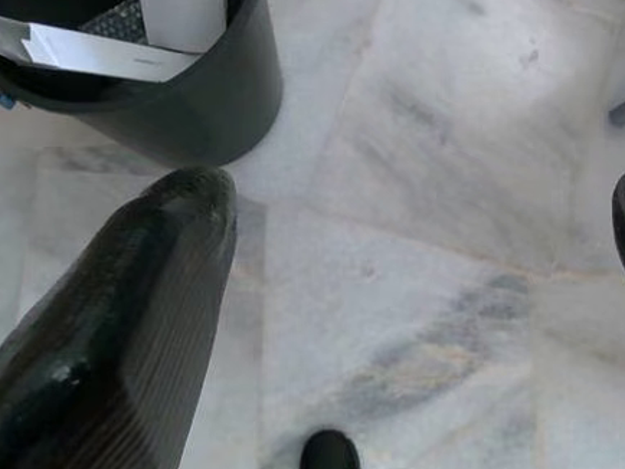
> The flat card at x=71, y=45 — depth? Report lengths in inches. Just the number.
22.1
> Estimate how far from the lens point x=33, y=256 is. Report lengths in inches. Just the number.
31.2
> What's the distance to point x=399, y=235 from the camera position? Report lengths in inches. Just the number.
28.7
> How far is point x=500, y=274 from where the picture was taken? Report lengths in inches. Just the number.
27.9
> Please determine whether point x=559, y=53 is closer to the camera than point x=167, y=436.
no
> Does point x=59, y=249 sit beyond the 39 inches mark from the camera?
no
